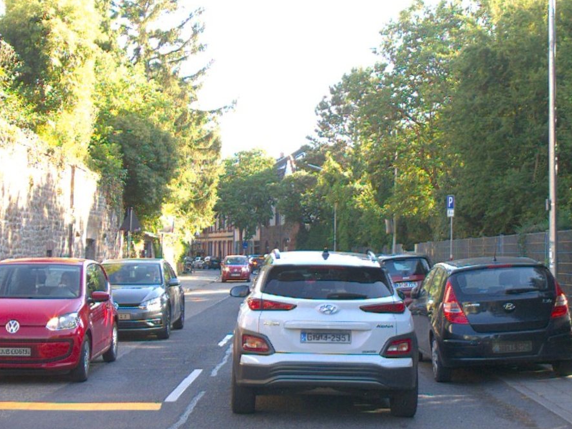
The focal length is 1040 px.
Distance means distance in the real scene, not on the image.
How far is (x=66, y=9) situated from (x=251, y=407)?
55.8 ft

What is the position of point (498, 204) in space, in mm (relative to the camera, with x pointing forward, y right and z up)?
(29197, 5925, 260)

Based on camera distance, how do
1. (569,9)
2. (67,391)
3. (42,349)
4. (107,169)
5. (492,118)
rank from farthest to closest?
1. (107,169)
2. (492,118)
3. (569,9)
4. (42,349)
5. (67,391)

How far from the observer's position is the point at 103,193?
33604mm

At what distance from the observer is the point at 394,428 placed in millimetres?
9263

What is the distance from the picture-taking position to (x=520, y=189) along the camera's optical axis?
26920mm

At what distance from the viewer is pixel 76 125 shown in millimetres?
31890

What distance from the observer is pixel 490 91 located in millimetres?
29167

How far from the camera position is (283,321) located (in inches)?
368

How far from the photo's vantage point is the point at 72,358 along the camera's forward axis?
1230cm

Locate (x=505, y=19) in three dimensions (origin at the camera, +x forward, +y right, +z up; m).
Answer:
(28.78, 6.01, 5.09)

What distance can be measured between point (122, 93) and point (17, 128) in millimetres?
17826

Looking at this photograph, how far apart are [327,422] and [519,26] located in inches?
841

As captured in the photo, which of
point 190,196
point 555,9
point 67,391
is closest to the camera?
point 67,391

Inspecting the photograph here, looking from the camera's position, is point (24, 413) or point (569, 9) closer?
point (24, 413)

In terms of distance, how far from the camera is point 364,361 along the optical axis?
9.24m

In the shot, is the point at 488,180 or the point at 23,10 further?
the point at 488,180

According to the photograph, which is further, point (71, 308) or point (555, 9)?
point (555, 9)

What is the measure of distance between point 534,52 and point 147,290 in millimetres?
12940

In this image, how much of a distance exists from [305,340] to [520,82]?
2011 cm

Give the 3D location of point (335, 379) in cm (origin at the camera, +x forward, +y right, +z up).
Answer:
(927, 44, -141)

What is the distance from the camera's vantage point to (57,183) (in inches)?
1055

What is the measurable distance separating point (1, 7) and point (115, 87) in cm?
1503
